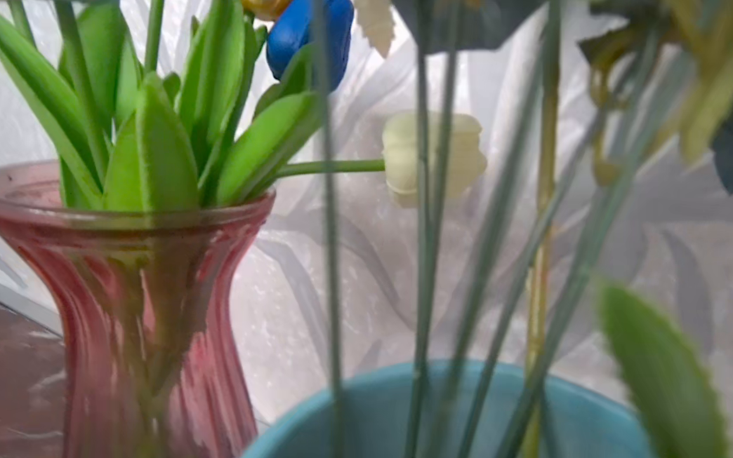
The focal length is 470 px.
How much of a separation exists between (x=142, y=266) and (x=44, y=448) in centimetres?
30.5

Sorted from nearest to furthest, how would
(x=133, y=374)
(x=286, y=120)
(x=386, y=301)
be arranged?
(x=286, y=120), (x=133, y=374), (x=386, y=301)

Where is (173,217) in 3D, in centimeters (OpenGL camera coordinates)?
(-6.0, 0.2, -16.4)

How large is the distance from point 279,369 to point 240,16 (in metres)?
0.297

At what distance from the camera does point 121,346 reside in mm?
194

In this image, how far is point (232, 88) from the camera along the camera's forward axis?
0.587 ft

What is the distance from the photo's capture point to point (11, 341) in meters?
0.532

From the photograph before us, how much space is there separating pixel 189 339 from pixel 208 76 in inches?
3.62

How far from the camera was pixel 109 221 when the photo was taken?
0.163m

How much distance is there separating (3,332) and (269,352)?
31.8cm

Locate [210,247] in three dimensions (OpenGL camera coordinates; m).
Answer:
(-0.053, -0.007, -0.176)

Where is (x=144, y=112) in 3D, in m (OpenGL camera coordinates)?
(-0.061, 0.030, -0.150)

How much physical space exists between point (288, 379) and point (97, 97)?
0.867 ft

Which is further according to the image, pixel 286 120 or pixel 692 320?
pixel 692 320

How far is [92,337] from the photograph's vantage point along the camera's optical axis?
0.195 metres

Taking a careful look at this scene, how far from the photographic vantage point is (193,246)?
17.1 cm

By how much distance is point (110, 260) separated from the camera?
0.170 meters

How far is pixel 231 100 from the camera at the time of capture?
0.581ft

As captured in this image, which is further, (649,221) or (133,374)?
(649,221)

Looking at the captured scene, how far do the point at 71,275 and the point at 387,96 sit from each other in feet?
0.662

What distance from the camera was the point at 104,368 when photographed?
19.9cm

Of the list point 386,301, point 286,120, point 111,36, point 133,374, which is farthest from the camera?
point 386,301

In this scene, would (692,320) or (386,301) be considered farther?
(386,301)
